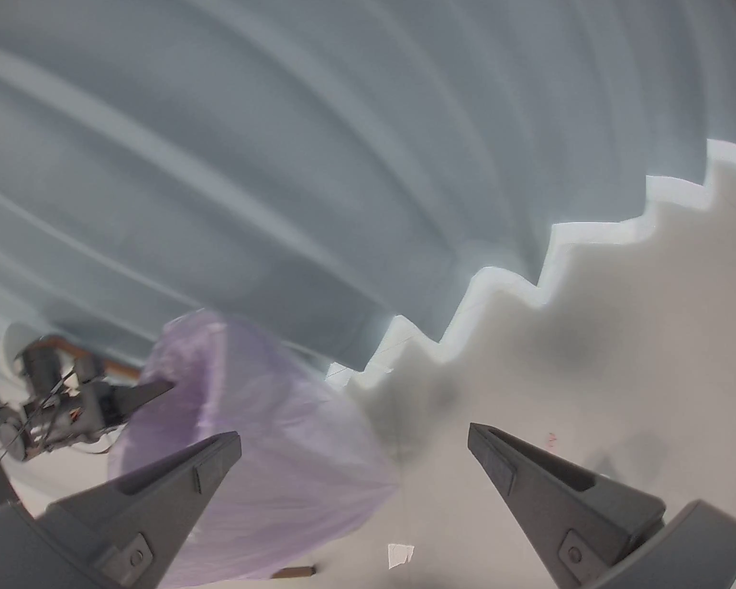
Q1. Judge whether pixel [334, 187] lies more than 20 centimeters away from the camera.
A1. yes

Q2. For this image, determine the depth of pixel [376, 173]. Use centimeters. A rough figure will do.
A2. 31 centimeters

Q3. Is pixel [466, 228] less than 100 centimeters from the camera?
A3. yes

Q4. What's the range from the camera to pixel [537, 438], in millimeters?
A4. 293 millimeters

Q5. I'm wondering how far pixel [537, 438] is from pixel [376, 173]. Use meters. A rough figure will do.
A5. 0.44 meters

